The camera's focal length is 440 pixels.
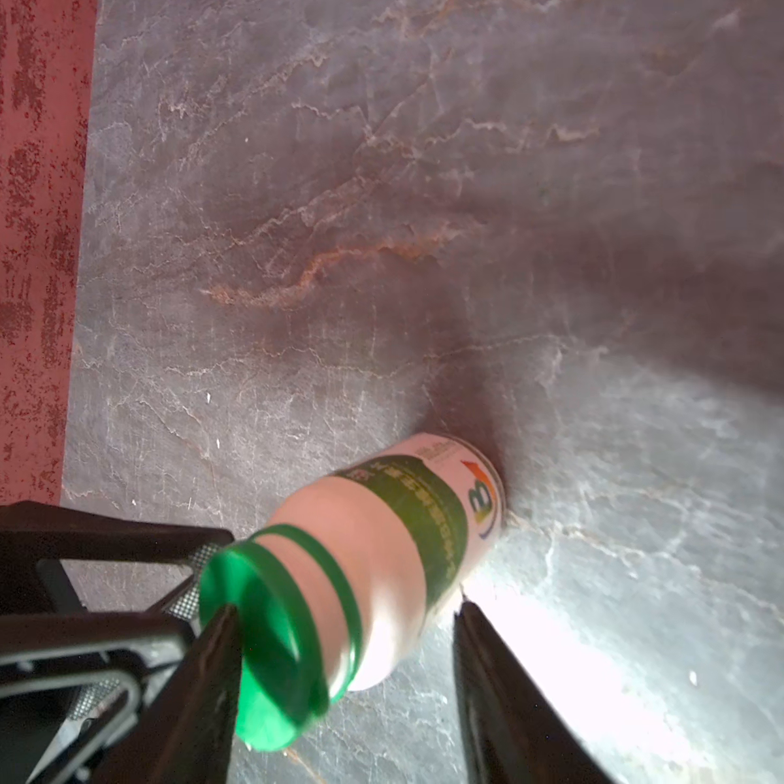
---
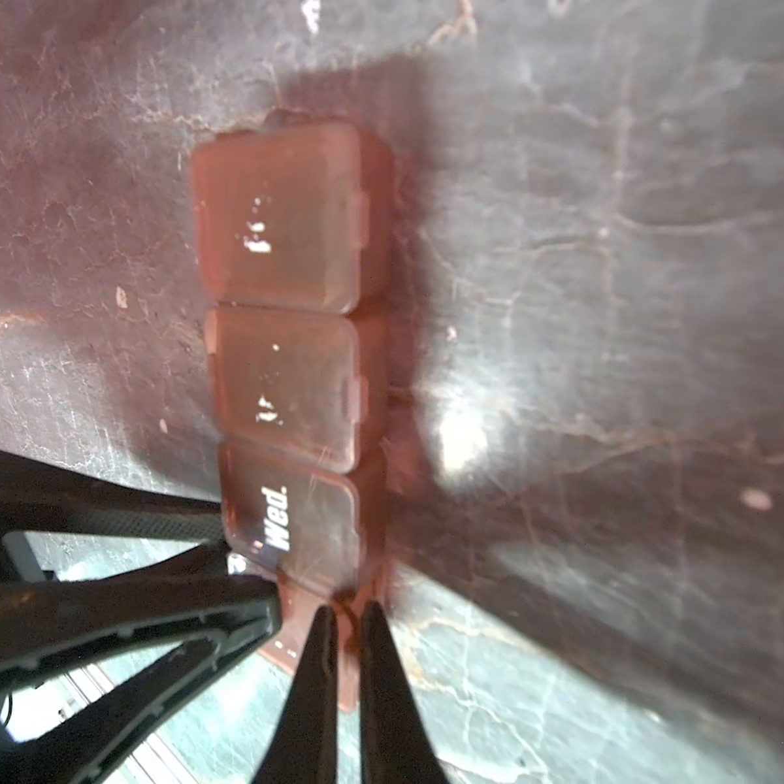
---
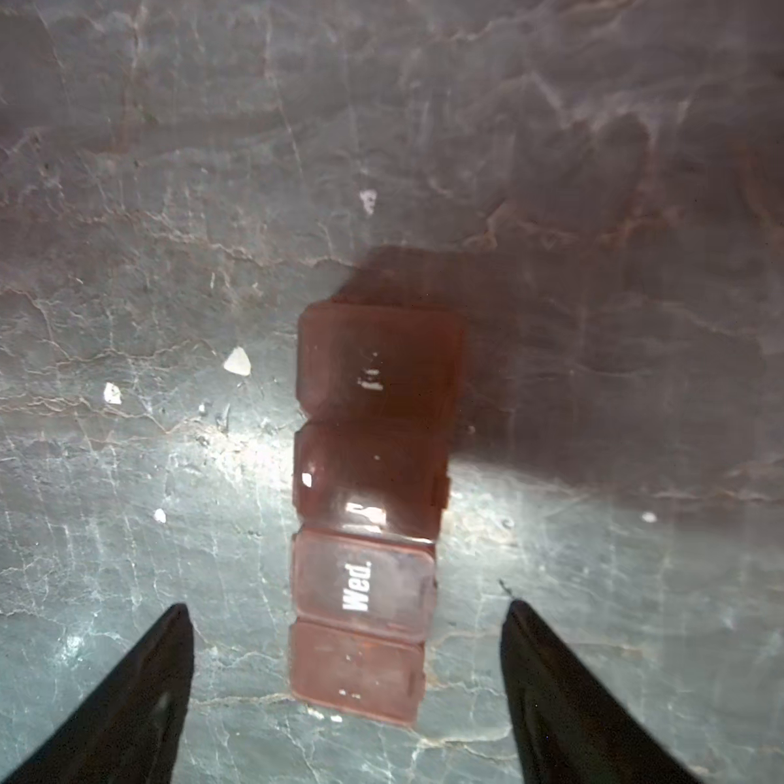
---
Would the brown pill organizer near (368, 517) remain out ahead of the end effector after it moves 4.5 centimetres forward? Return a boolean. False
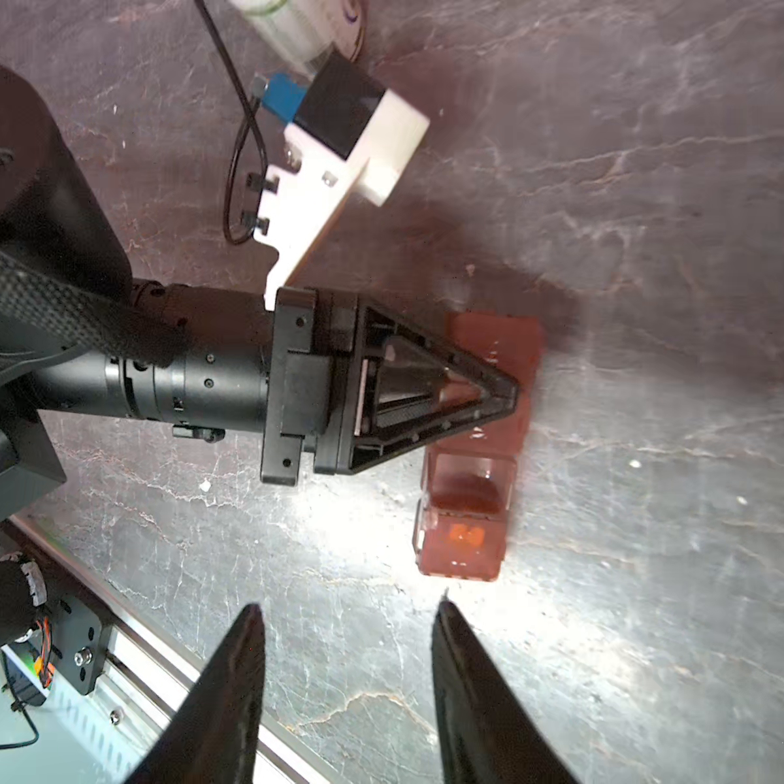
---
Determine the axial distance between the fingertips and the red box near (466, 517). Roughly 9 centimetres ahead of the tips.
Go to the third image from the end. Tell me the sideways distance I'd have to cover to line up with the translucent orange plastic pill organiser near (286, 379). Looks like 1 centimetre left.
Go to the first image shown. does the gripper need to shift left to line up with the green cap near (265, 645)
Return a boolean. True
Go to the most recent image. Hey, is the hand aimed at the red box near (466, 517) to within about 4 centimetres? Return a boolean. False
